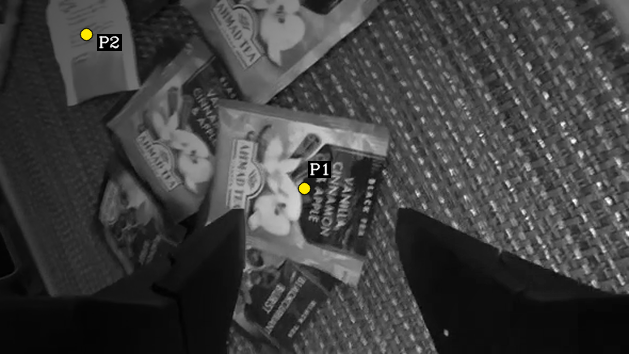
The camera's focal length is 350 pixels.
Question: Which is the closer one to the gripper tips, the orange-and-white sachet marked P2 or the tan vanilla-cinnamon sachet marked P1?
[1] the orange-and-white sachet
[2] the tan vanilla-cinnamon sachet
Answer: 2

